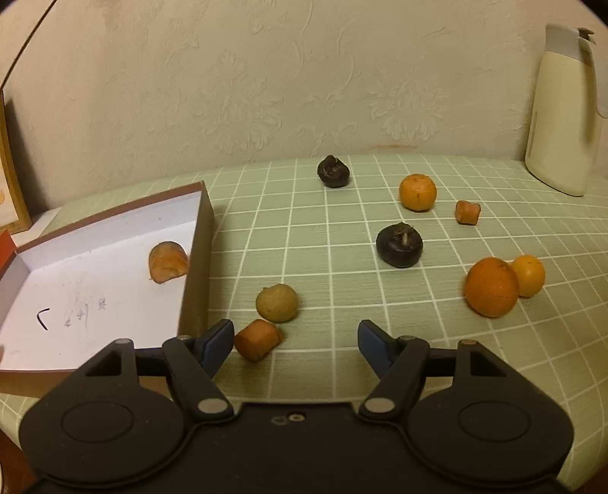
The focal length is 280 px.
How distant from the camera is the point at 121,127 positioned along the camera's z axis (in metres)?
0.387

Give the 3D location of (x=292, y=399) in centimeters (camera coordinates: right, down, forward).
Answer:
(-0.3, 8.1, 14.7)

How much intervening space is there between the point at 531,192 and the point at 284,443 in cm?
42.8

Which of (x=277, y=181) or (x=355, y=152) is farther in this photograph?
(x=355, y=152)

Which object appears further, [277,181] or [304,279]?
[277,181]

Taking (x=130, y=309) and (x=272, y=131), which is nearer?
(x=130, y=309)

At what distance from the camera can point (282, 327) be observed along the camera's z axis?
0.615 ft

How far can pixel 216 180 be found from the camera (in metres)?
0.379

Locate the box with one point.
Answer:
[198, 243]

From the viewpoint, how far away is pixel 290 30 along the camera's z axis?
0.301m

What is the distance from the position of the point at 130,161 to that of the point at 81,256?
22.8 cm

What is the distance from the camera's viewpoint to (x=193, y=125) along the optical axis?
0.396 metres

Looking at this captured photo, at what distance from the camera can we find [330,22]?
0.952ft

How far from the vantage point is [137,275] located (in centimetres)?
24.4

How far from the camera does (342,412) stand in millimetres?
59

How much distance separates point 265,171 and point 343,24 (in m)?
0.249

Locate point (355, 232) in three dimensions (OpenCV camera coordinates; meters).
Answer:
(0.053, -0.023, 0.258)

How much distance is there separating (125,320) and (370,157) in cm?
36.7
